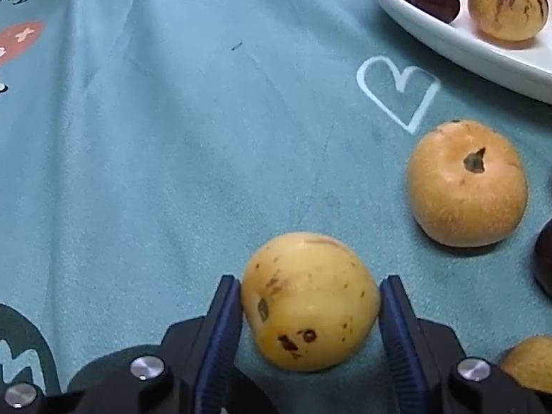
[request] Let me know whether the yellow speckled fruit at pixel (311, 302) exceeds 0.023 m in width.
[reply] yep
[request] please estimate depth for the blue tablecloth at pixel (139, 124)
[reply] ~0.194 m
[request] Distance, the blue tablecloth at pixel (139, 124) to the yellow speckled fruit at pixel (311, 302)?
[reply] ~0.133 m
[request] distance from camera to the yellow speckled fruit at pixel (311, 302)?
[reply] ~0.103 m
